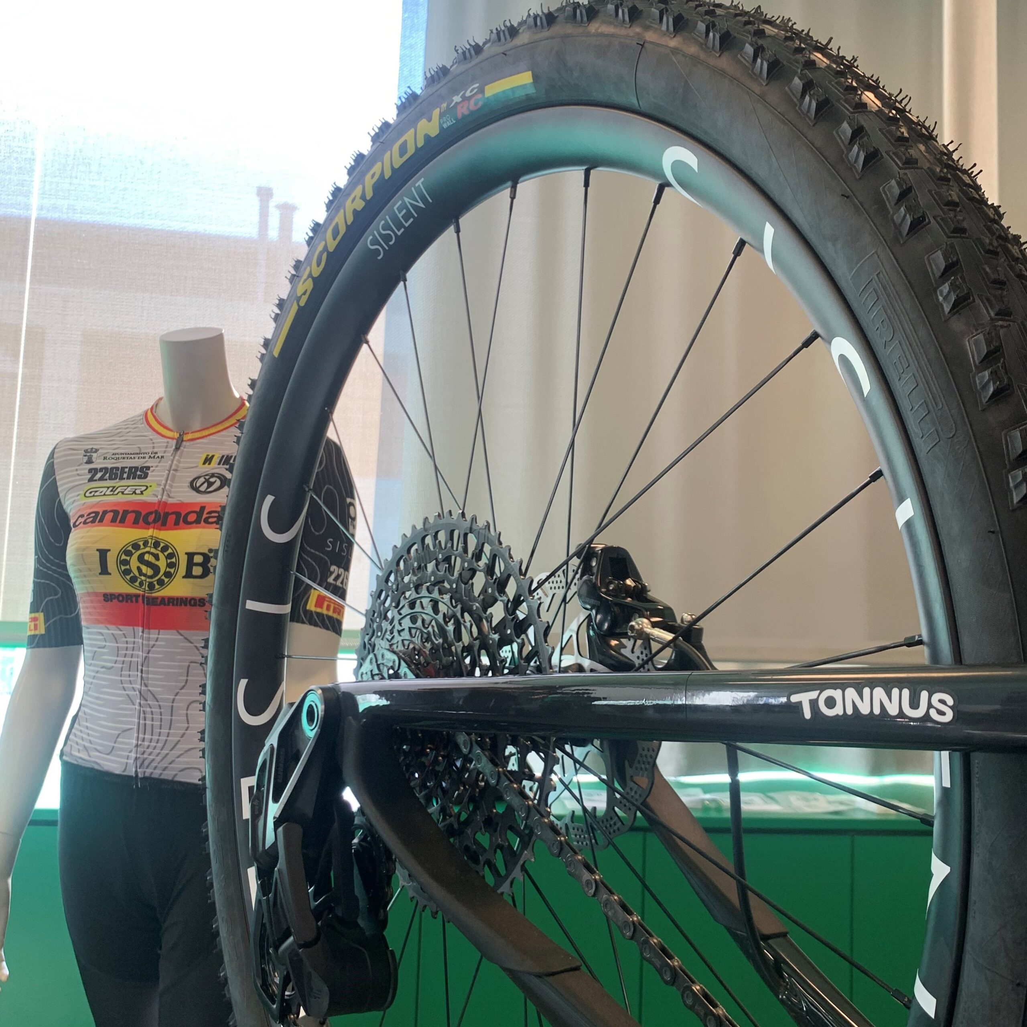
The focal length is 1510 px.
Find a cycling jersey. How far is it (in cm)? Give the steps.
Pixel: (157, 580)
Edge pixels: (99, 768), (244, 402)
Apparent span = sqrt((244 - 99)^2 + (768 - 402)^2) = 394 px
Real span ≈ 52.6 cm
Depth = focal length * real span / apparent span = 1510 * 52.6 / 394 = 201.6 cm
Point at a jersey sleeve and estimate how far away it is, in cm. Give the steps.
Pixel: (51, 573)
Edge pixels: (51, 450), (53, 647)
Apparent span = sqrt((53 - 51)^2 + (647 - 450)^2) = 197 px
Real span ≈ 27.9 cm
Depth = focal length * real span / apparent span = 1510 * 27.9 / 197 = 213.9 cm
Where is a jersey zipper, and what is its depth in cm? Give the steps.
Pixel: (145, 610)
Edge pixels: (136, 786), (182, 431)
Apparent span = sqrt((182 - 136)^2 + (786 - 431)^2) = 358 px
Real span ≈ 49.5 cm
Depth = focal length * real span / apparent span = 1510 * 49.5 / 358 = 208.8 cm
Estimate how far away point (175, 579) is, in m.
1.986
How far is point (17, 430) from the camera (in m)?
2.754
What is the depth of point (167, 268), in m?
2.808
